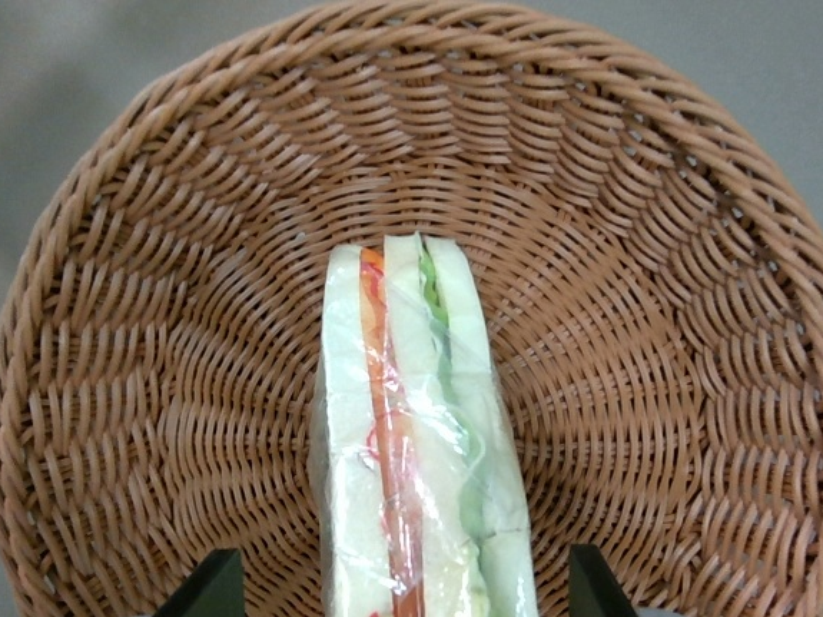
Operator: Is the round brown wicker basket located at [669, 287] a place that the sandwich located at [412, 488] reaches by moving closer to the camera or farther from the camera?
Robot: farther
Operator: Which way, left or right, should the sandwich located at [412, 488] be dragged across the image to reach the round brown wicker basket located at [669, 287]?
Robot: right
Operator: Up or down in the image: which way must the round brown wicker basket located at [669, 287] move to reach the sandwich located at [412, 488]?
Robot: down
